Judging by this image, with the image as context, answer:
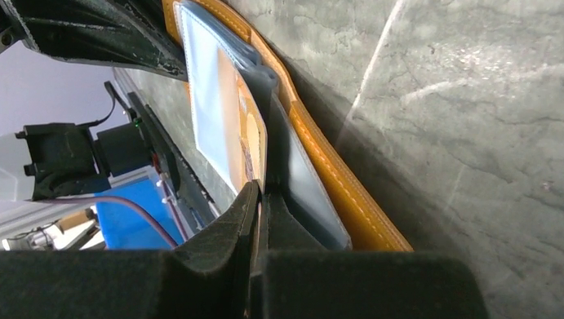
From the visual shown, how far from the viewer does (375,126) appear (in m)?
0.095

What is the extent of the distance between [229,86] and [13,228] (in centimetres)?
77.9

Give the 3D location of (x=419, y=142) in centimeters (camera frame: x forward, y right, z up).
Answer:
(8.3, 3.2, 0.4)

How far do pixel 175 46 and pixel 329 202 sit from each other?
116 millimetres

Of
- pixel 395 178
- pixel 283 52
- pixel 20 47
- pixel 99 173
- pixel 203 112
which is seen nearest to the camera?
pixel 395 178

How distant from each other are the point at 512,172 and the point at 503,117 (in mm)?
11

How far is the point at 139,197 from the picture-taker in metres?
0.693

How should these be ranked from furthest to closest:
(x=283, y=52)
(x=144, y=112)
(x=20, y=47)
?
1. (x=20, y=47)
2. (x=144, y=112)
3. (x=283, y=52)

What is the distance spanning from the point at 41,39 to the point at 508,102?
0.664 feet

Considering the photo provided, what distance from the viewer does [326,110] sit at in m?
0.112

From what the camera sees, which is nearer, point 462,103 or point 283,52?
point 462,103

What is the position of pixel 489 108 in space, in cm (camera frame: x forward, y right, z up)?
(6.6, 3.9, 1.0)

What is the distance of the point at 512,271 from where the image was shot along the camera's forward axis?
0.074 m

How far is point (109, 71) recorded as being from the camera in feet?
2.255

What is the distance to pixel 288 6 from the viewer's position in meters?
0.109

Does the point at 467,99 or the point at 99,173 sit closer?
the point at 467,99

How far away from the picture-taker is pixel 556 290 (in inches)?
2.66

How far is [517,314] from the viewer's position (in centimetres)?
7.7

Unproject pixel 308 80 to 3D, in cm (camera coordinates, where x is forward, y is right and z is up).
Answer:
(11.5, 0.9, 2.6)

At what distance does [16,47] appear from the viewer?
578mm

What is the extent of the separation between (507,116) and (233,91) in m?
0.103

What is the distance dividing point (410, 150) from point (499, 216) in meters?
0.024

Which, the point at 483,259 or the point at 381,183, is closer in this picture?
the point at 483,259
